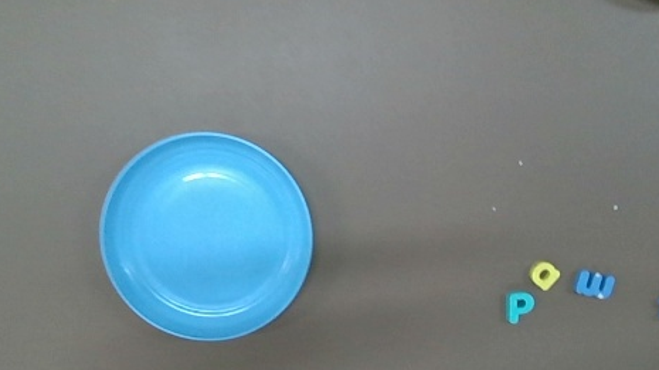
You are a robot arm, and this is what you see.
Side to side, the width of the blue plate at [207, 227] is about 19.7 centimetres.
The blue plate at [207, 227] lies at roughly 53.0 centimetres from the camera.
